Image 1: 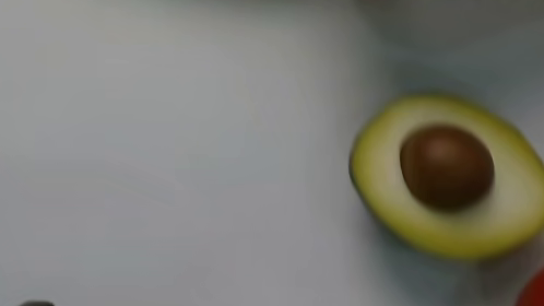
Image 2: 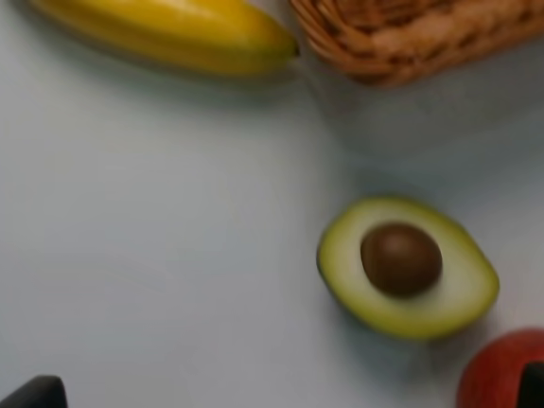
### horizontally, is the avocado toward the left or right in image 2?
right

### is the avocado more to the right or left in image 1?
right

